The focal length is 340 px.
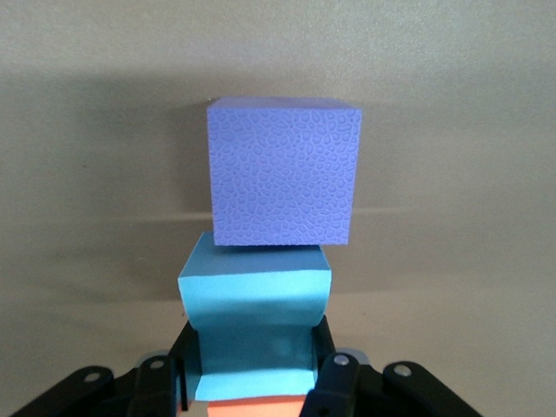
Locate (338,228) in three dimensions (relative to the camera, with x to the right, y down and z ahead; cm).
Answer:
(2.4, 0.8, 14.0)

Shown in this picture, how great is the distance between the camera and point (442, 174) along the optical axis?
0.209 m

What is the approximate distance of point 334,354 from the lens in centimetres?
11.9

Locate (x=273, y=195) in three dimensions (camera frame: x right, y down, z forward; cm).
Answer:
(-0.3, -0.6, 13.4)

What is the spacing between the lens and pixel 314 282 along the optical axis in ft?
0.439

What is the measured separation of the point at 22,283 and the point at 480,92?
12.44 inches

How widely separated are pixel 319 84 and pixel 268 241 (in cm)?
9.7

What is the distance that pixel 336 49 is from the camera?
0.179 meters

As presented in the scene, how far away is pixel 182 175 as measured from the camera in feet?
0.663

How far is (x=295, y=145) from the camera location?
127 millimetres

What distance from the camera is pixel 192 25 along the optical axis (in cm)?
17.1

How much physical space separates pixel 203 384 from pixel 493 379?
0.264m

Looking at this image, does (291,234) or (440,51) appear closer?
(291,234)

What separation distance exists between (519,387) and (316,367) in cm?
26.8

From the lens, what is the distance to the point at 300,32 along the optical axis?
0.574ft

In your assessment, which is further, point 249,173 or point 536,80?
point 536,80

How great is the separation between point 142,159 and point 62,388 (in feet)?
0.422

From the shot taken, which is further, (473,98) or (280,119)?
(473,98)

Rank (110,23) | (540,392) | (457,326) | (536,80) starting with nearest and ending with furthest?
(110,23) < (536,80) < (457,326) < (540,392)

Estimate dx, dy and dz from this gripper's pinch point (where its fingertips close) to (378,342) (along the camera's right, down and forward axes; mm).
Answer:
(88, 45, 99)

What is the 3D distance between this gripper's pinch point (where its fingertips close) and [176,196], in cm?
9.7

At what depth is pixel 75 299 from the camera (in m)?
0.234

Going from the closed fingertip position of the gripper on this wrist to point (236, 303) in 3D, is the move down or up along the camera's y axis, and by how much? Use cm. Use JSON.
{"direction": "up", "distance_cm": 2.2}

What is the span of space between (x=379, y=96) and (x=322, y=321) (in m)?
0.126

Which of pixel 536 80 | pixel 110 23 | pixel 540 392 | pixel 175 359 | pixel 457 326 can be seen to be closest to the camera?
pixel 175 359

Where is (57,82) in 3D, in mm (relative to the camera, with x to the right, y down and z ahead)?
(-120, -68, 179)

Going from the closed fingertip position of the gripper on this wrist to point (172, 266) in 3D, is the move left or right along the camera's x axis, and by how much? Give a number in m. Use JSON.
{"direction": "left", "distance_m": 0.062}
